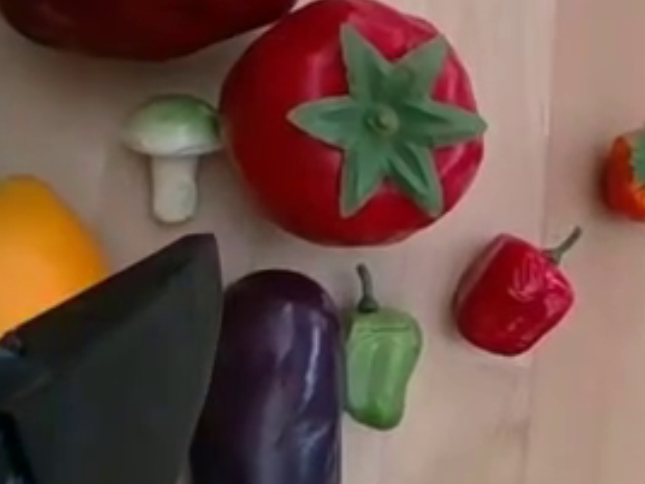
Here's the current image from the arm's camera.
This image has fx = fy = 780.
Which is horizontally closer to the image's right edge, the red tomato at pixel (352, 128) or the small red pepper at pixel (513, 302)?
Answer: the small red pepper
Reading the picture as a north-up map, is the red tomato at pixel (352, 128) further south than the purple eggplant at pixel (268, 432)?
Answer: no
If the small red pepper at pixel (513, 302) were shoved to the left across the picture, would it head toward the middle or the edge?
Answer: the middle
If the photo were flipped upside down, which of the purple eggplant at pixel (268, 432) or the red tomato at pixel (352, 128) would end up nearer the bottom edge?
Answer: the red tomato
If the purple eggplant at pixel (268, 432) were pushed straight away from the small green pepper at pixel (383, 340), which way would it move from the camera's view, right or left?
Answer: left
